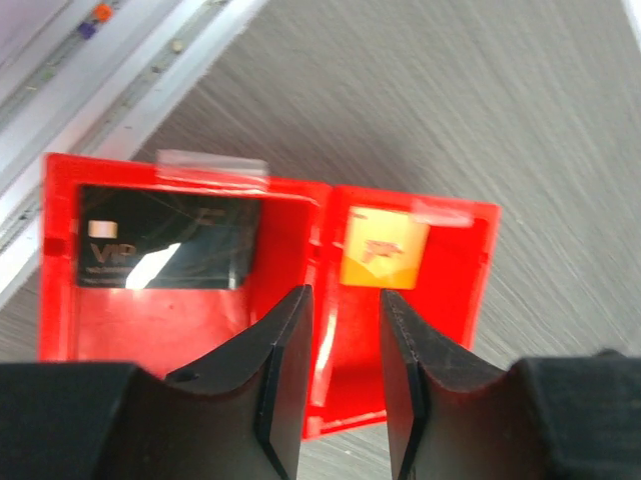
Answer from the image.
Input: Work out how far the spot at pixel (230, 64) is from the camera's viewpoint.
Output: ~25.7 cm.
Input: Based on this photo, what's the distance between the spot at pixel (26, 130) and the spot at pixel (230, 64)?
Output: ~12.1 cm.
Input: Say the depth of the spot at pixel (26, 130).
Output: ~25.5 cm.
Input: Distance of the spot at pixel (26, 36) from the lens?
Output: ~24.5 cm.
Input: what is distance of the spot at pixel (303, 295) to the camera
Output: ~13.4 cm.
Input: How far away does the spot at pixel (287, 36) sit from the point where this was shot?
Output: ~26.7 cm.
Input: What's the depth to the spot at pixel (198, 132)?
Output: ~25.8 cm.
